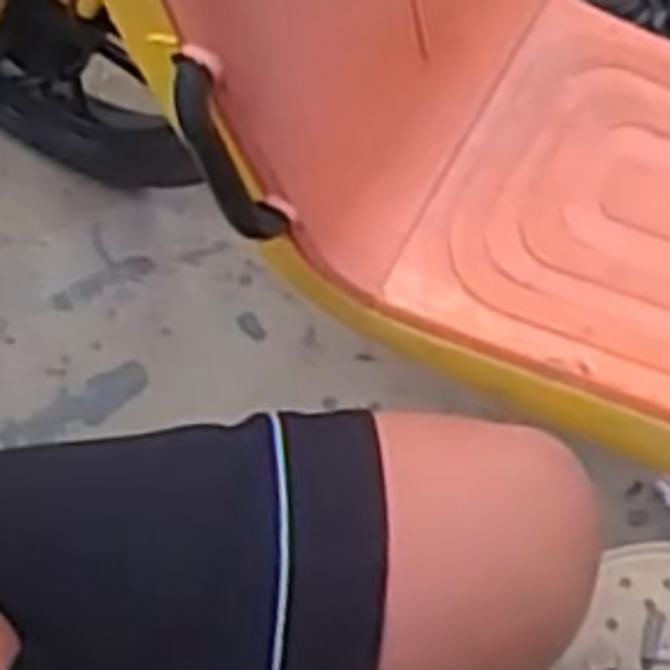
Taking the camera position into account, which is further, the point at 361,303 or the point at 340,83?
the point at 361,303

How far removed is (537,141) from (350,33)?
7.49 inches

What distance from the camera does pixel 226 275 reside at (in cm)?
119.1

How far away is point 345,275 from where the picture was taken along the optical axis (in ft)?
2.89

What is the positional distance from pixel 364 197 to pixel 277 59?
0.14m

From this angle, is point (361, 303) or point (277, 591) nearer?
point (277, 591)

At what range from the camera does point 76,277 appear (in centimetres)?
118.6

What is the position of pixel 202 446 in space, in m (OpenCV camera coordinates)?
(-0.053, 0.045, 0.578)

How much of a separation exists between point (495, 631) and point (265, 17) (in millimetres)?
344

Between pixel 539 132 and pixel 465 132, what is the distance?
48 millimetres

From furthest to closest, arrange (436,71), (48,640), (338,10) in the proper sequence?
(436,71) > (338,10) > (48,640)

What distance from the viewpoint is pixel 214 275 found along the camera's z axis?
1192 mm

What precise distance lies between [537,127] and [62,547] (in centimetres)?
50.6

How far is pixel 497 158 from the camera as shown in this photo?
0.92 metres

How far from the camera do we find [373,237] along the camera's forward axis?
88.5 cm

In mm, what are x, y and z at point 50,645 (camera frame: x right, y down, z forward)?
(-99, 108, 500)

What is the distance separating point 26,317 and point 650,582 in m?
0.54

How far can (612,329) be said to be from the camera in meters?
0.88

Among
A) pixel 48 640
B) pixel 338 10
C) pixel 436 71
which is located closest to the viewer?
pixel 48 640

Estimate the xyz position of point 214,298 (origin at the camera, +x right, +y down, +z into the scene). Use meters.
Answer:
(-0.099, -0.030, 1.184)

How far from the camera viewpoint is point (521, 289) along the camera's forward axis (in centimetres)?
89.0

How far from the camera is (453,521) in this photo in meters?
0.55
